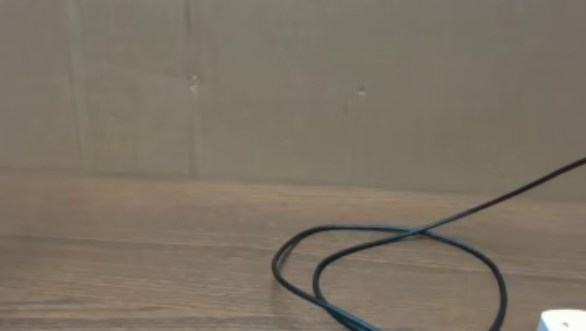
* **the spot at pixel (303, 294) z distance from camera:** 42 centimetres
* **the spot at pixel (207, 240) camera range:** 51 centimetres
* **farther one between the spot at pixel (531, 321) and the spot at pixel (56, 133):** the spot at pixel (56, 133)
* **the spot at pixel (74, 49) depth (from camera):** 61 centimetres
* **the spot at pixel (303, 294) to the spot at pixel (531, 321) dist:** 18 centimetres
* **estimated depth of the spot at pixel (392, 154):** 62 centimetres
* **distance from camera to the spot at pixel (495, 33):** 56 centimetres
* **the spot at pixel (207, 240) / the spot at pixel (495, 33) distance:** 36 centimetres
